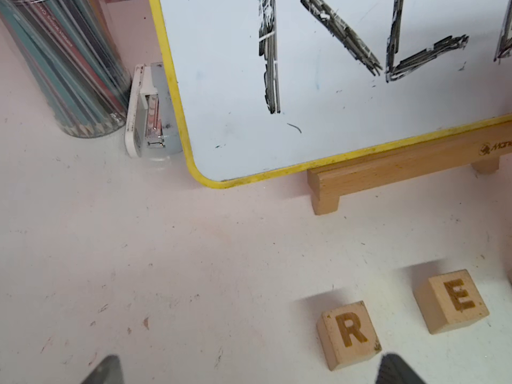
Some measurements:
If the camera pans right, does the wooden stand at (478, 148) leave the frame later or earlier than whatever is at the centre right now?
Later

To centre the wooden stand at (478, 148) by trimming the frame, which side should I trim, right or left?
Left

